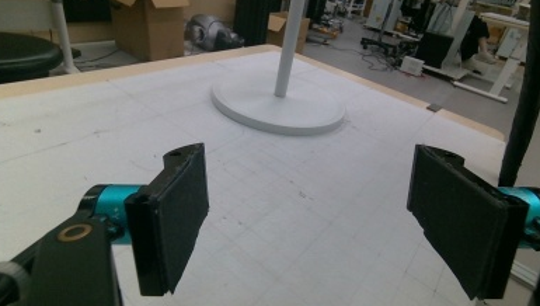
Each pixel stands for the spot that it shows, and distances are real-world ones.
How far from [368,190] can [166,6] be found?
2.115m

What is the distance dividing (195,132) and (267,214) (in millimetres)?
152

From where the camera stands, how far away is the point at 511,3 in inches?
124.95

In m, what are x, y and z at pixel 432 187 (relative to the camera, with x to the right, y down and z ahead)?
(0.049, 0.010, 0.091)

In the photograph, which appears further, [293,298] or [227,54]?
[227,54]

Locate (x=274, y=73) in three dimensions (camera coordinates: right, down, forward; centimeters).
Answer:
(0.8, -14.6, 55.8)

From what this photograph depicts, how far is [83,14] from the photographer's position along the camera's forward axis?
2.346 metres

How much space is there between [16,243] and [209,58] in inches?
18.35

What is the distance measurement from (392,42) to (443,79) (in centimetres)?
92.3

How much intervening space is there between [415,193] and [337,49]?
12.224 feet

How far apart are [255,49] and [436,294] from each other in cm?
61.7

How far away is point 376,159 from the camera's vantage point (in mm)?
384

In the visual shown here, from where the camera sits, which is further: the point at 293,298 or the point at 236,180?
the point at 236,180

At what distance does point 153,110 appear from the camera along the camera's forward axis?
15.80 inches

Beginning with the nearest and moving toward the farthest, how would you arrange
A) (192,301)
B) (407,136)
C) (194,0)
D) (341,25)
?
1. (192,301)
2. (407,136)
3. (194,0)
4. (341,25)

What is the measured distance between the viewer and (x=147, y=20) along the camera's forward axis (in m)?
2.070

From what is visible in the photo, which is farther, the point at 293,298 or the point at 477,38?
the point at 477,38

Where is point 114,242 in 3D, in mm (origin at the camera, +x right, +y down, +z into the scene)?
(-39, 22, 77)

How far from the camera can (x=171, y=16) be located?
217.2 centimetres

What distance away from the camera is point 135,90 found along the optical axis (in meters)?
0.439

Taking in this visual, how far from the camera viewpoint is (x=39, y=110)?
0.361 metres

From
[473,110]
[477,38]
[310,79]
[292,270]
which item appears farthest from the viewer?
[477,38]

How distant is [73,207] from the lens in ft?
0.825
